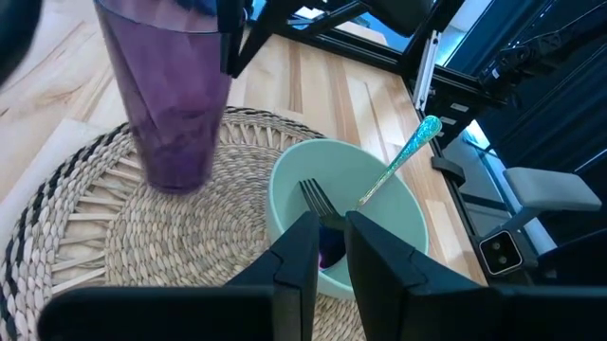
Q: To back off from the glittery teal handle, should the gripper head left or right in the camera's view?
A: left
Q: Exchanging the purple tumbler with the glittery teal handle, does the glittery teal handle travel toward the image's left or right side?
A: left
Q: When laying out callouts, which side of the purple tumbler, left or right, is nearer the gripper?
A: right
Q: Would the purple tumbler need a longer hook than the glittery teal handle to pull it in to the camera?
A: no
